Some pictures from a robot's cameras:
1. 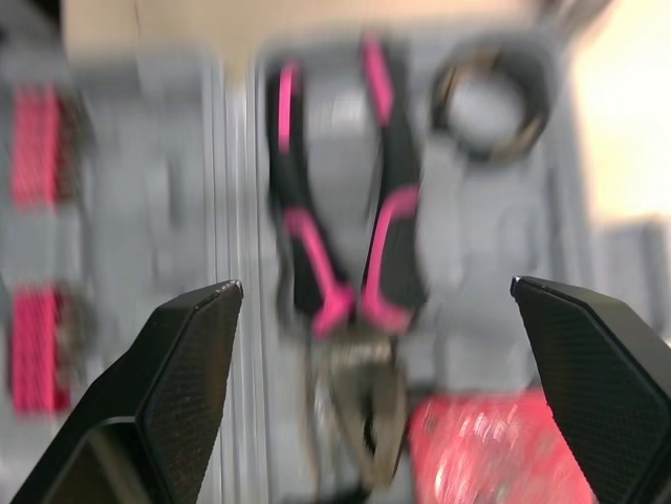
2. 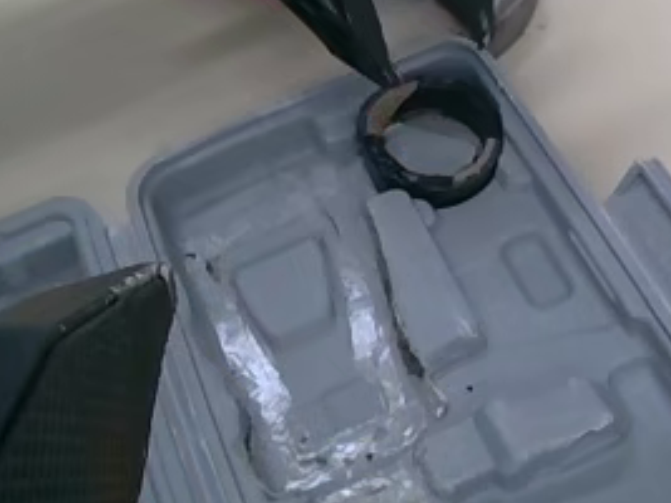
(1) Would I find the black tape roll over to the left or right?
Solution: right
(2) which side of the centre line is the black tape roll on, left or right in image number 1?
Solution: right
